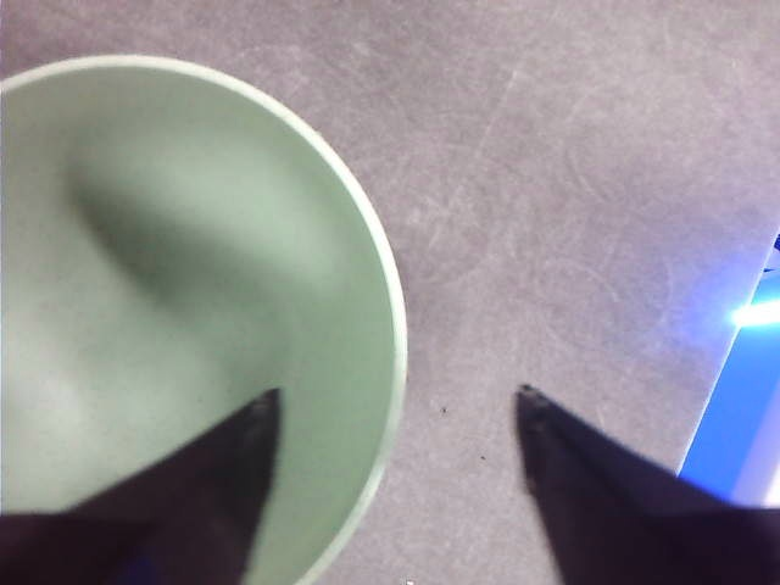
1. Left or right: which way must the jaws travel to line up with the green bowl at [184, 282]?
left
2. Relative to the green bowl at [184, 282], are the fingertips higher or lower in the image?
lower
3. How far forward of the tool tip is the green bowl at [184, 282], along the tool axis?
0.11 metres
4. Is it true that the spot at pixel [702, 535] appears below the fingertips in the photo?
yes
